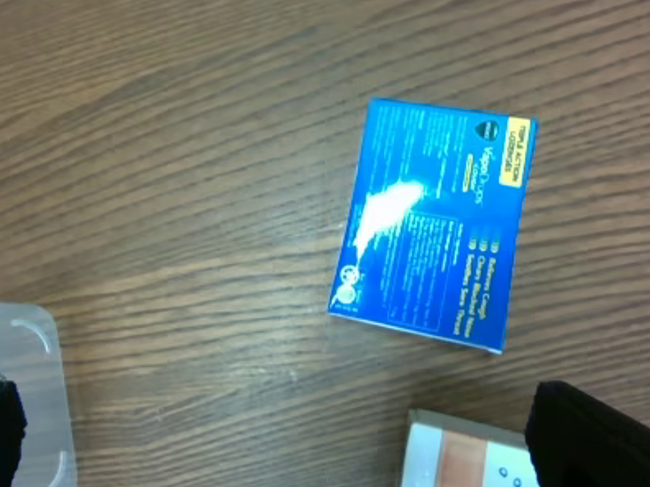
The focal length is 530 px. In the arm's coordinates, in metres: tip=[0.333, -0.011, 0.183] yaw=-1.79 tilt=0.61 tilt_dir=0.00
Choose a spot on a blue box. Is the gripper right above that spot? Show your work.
Blue box: pixel (424, 274)
Where the gripper would land: (323, 340)
Gap right in the image ≈ 0.051 m
Gap up in the image ≈ 0.034 m
Image right, in the arm's axes = (cos(yaw), sin(yaw)) = (cos(-1.79), sin(-1.79)) = (-0.217, -0.976)
Image up, in the arm's axes = (-sin(yaw), cos(yaw)) = (0.976, -0.217)
Move = gap right × image right + gap up × image up = 0.051 × (-0.217, -0.976) + 0.034 × (0.976, -0.217) = (0.022, -0.057) m
Target = tip + move = (0.333, -0.011) + (0.022, -0.057) = (0.355, -0.068) m
Distance to move = √(0.022² + (-0.057)²) = 0.061 m
Lined up (within 0.02 m)? 0.061 ≥ 0.02, so no
